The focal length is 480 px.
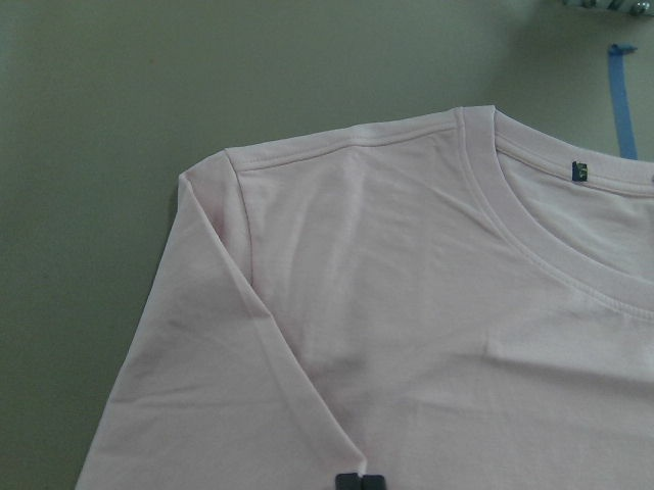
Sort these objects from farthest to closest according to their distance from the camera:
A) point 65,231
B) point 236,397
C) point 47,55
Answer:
point 47,55
point 65,231
point 236,397

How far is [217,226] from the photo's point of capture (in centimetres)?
23.3

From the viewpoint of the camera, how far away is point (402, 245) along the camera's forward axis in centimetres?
23.7

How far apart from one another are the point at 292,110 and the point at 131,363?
0.156m

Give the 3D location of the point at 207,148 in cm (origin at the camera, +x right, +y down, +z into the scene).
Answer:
(-6.4, -5.3, 25.4)

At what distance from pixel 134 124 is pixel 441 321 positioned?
191 millimetres

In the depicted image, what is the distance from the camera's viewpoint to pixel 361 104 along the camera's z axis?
0.891 ft

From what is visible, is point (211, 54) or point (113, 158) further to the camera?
point (211, 54)

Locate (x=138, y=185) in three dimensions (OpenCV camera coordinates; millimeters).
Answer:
(-96, -32, 243)

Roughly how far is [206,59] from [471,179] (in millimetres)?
166

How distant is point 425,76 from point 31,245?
23.1cm

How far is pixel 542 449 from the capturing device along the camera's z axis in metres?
0.204

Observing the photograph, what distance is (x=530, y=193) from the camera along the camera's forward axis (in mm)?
253

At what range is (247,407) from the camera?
0.203 meters

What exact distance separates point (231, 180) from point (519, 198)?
151mm

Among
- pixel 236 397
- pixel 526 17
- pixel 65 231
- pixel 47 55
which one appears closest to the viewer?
pixel 236 397

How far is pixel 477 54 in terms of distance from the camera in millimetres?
292

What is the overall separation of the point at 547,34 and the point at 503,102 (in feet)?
0.221

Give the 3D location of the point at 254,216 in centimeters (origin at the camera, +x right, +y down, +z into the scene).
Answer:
(-3.6, -1.5, 23.7)

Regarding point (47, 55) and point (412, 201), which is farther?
point (47, 55)

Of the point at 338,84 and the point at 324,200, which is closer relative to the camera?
the point at 324,200

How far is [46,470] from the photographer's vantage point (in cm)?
19.0

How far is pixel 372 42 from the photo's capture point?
29.0 cm
